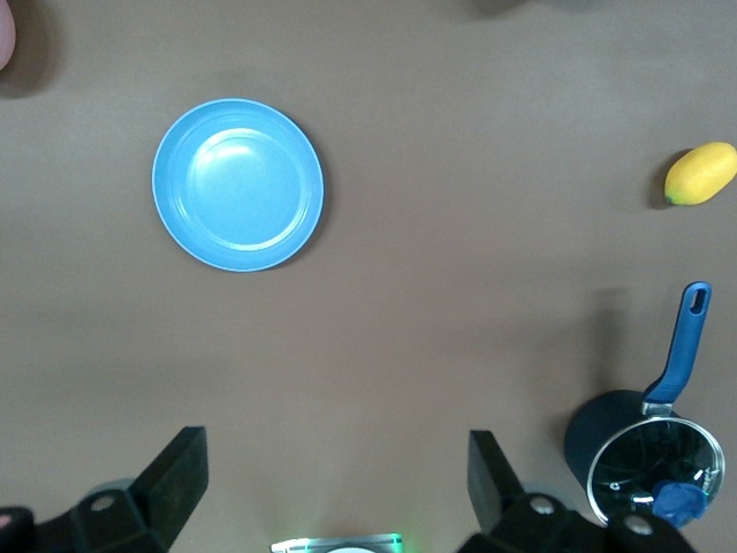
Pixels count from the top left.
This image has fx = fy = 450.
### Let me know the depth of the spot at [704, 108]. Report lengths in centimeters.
53.3 cm

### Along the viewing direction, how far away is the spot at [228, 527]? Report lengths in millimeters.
651 mm

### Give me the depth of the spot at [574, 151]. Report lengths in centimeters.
54.1 cm

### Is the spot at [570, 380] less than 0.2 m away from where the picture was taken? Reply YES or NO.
NO

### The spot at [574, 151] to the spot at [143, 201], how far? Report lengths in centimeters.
53.1 cm

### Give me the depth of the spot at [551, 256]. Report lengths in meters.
0.570 m

